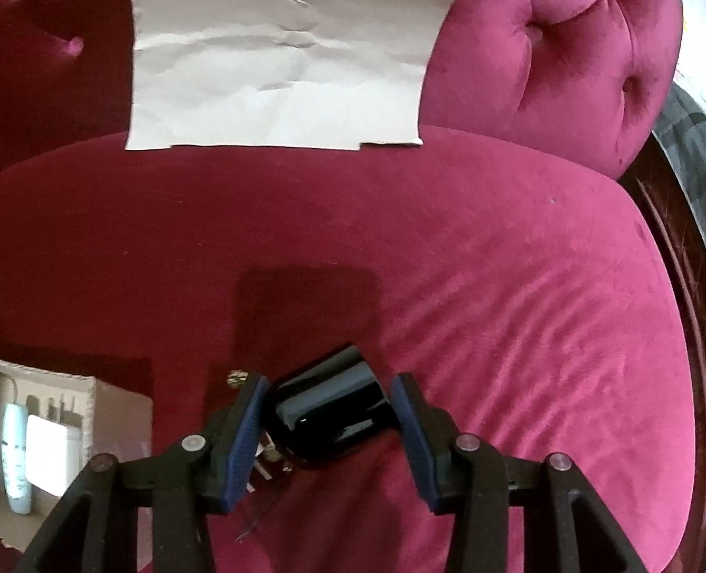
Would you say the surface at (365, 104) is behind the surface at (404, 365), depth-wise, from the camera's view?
Yep.
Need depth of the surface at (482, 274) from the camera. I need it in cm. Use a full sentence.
The estimated depth of the surface at (482, 274) from the camera is 24.0 centimeters.
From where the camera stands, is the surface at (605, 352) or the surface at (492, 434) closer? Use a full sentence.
Between the surface at (605, 352) and the surface at (492, 434), the lens is nearest to the surface at (492, 434).
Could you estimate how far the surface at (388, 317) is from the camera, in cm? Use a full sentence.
The distance from the camera to the surface at (388, 317) is 21.5 centimeters.
